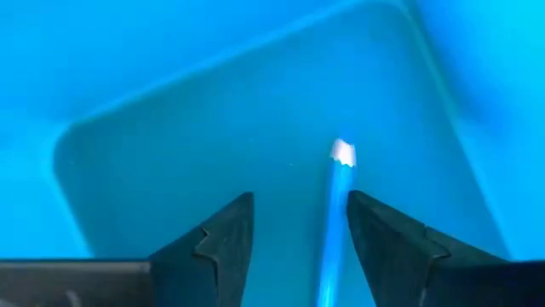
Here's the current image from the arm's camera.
**Question:** Vertical offset of the blue stick located at (335, 223) w.r.t. gripper axis, tool frame. (in mm)
**Answer:** down 11 millimeters

**Question:** What distance is the blue stick located at (335, 223) from the camera at? (in mm)
**Answer:** around 115 millimeters

**Question:** what sideways move puts the gripper in line with the blue stick located at (335, 223)? (in mm)
**Answer:** right 15 millimeters

